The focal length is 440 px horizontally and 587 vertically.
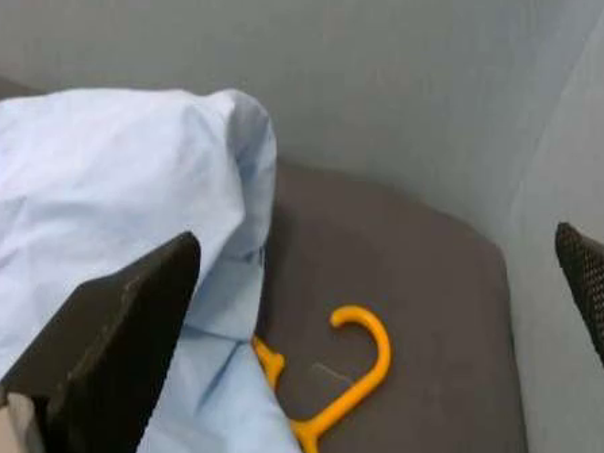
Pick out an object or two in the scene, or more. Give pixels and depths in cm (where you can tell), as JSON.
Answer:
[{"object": "shirt", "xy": [102, 192], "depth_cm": 28.9}, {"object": "orange hanger", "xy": [351, 398]}]

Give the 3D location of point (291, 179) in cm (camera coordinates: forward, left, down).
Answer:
(51.7, 1.1, -4.1)

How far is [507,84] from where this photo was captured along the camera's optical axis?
42.7cm

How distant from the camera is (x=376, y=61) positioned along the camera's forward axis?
447mm

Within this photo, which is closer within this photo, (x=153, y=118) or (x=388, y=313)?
(x=153, y=118)

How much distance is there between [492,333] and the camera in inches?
16.74

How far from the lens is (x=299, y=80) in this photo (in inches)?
18.74

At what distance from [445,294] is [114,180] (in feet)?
1.043

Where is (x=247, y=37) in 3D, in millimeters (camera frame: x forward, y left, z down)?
(464, 54, -146)

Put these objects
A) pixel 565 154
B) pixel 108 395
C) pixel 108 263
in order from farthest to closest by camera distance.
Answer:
1. pixel 565 154
2. pixel 108 263
3. pixel 108 395

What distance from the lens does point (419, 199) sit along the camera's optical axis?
0.517 m

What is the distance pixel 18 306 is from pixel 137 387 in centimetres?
23.3

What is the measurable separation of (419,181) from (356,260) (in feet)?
0.382

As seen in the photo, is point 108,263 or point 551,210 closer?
point 108,263

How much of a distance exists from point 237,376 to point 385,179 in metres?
0.265

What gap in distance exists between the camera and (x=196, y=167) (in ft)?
0.958

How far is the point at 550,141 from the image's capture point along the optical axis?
0.418 metres

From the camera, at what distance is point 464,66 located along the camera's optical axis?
16.86 inches
